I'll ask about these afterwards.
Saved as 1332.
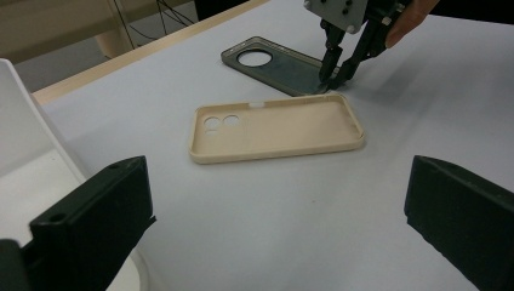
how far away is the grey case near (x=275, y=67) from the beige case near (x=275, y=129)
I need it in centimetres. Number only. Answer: 12.8
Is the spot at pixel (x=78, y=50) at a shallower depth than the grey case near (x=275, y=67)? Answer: nope
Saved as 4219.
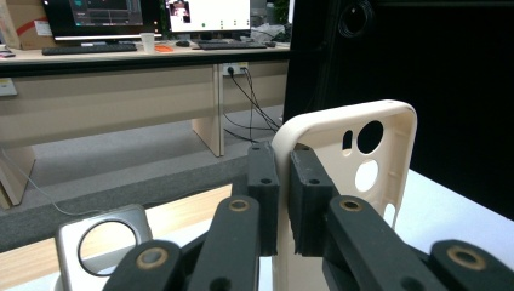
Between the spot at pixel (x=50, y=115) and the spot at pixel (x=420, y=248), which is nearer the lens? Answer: spot at pixel (x=420, y=248)
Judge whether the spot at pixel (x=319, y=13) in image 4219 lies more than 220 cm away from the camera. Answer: nope
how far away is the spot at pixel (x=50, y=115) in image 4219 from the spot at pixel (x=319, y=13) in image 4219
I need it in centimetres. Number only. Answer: 148.2
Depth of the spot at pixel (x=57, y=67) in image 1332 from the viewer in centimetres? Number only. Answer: 197.8
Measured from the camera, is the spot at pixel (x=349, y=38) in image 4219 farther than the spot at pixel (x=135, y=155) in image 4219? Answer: nope
